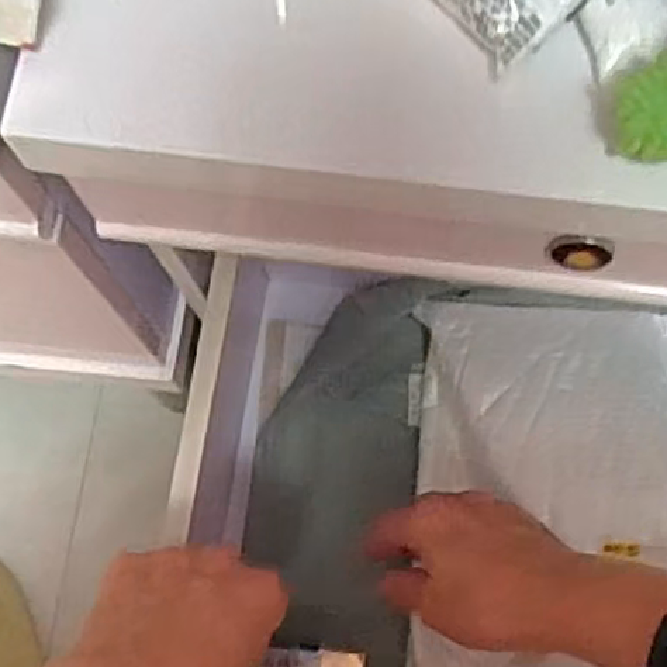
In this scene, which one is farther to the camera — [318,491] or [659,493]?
[318,491]

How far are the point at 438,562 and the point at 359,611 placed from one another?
0.427ft

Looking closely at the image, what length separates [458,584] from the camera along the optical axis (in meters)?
0.367

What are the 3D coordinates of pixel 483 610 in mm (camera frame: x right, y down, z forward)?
(60, 112, 357)

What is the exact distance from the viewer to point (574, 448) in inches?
18.42

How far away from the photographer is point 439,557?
378 millimetres

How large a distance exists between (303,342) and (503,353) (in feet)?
0.388

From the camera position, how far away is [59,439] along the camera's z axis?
690mm

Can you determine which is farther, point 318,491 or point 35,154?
point 318,491

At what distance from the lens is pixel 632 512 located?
0.452 m

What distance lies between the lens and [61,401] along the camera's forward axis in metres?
0.694

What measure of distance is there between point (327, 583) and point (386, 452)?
8.0cm

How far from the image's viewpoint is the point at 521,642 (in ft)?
1.133

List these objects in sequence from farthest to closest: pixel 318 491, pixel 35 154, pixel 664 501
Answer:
pixel 318 491, pixel 664 501, pixel 35 154

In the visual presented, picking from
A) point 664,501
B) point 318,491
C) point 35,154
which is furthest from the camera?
point 318,491

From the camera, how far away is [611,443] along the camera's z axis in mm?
466

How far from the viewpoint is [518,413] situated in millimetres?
479

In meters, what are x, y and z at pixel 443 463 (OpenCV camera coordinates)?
(0.062, 0.073, 0.507)

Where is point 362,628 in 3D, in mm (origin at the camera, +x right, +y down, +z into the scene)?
(16, 162, 489)

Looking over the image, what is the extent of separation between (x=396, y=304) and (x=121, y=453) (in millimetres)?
277

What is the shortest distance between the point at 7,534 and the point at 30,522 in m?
0.018

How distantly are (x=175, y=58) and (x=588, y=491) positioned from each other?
28.0cm

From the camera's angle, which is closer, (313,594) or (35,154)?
(35,154)
